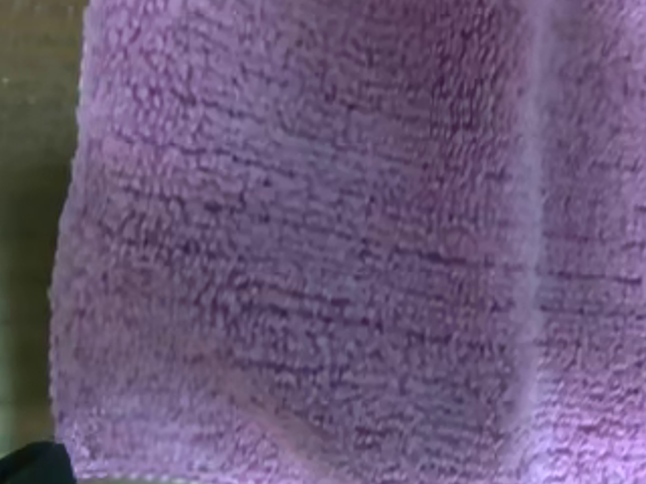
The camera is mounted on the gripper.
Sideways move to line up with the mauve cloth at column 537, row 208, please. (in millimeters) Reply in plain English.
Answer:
The lateral move that lines the hand up with the mauve cloth at column 537, row 208 is 34 millimeters right.
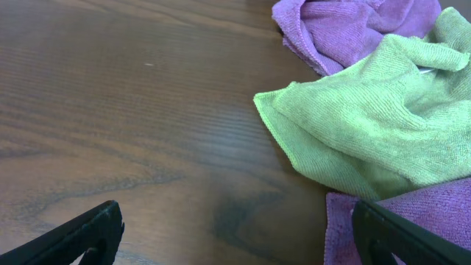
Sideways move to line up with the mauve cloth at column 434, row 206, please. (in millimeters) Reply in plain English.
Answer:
The lateral move that lines the hand up with the mauve cloth at column 434, row 206 is 128 millimeters right.
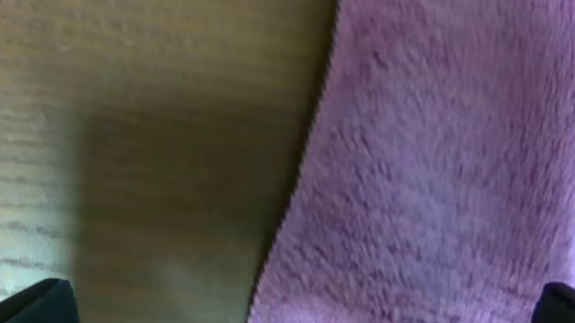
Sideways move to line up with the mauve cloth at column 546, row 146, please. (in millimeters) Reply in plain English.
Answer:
The lateral move that lines the hand up with the mauve cloth at column 546, row 146 is 71 millimeters right.
